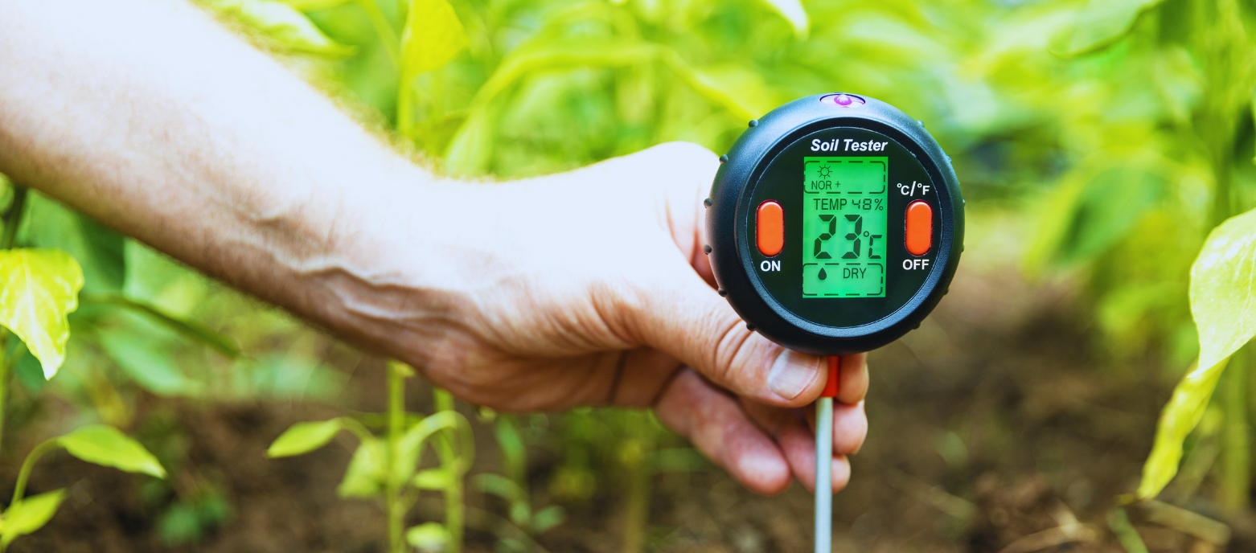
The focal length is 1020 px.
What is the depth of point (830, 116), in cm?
24.9
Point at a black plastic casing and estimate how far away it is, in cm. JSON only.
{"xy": [739, 215], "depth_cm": 25.3}
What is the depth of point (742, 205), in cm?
25.3
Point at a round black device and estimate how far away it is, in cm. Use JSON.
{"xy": [834, 225], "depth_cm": 25.8}
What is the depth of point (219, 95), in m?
0.293
